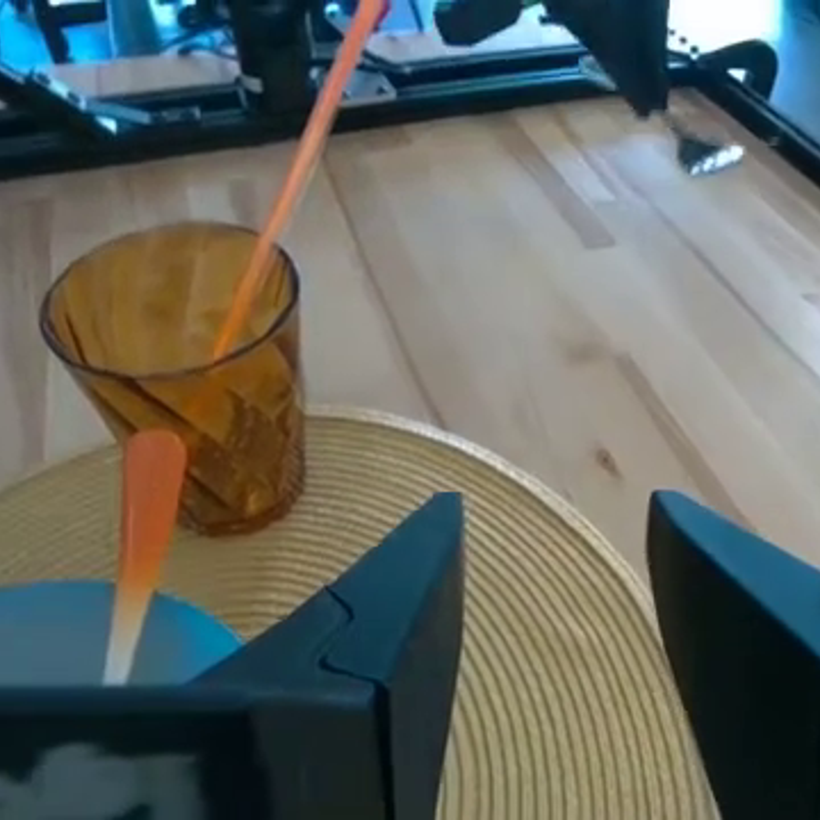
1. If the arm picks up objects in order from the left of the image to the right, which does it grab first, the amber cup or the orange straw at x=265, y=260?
The amber cup.
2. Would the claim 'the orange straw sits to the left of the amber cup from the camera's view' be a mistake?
Yes.
